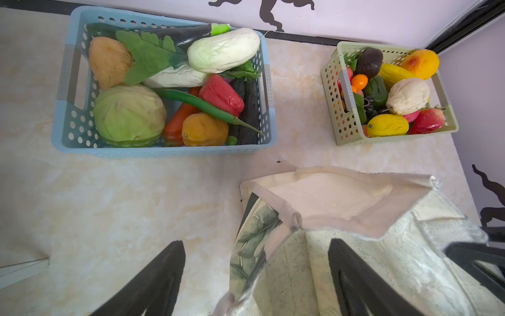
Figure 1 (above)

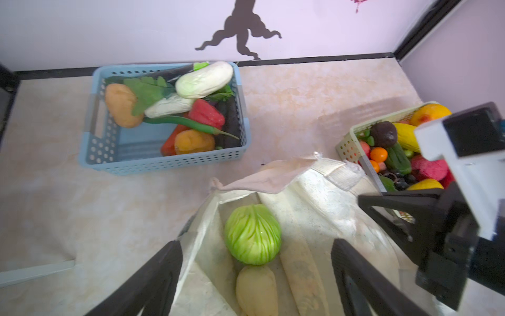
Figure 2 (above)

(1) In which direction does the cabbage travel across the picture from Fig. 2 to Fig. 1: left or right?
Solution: left
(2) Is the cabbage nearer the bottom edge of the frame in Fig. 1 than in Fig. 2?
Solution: no
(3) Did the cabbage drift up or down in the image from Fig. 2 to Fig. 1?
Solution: up
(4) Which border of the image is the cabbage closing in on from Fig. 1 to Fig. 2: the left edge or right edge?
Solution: right edge
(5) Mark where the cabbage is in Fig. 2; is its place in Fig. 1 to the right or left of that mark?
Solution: left
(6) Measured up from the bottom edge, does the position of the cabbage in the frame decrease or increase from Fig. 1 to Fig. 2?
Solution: decrease
